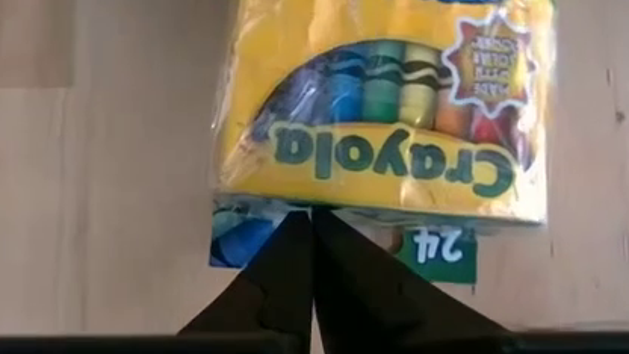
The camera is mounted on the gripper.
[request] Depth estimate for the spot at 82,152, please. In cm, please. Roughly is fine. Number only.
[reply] 13
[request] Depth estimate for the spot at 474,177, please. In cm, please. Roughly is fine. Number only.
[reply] 10
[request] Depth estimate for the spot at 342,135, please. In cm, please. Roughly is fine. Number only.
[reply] 10
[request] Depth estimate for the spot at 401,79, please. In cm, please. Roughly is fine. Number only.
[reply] 10
